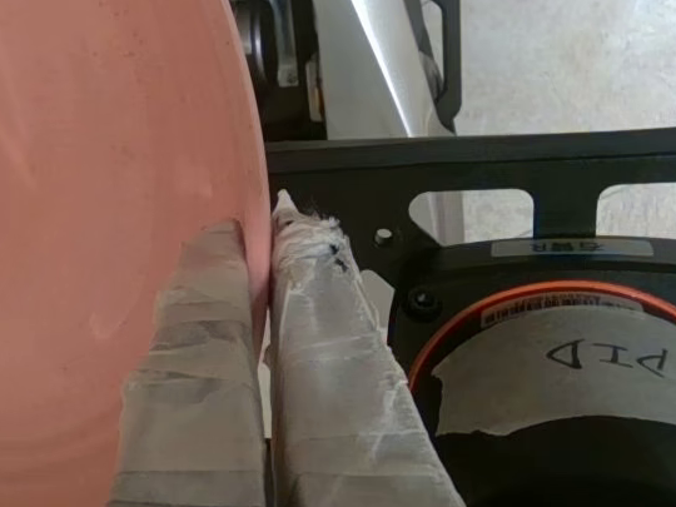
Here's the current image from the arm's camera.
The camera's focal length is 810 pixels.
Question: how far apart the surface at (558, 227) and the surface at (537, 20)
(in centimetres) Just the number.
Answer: 84.2

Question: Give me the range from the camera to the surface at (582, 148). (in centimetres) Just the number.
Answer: 23.4

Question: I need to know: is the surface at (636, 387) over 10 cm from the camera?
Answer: Yep.

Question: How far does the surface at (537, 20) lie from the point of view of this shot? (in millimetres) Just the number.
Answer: 1028

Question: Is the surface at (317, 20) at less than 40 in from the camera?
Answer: Yep.

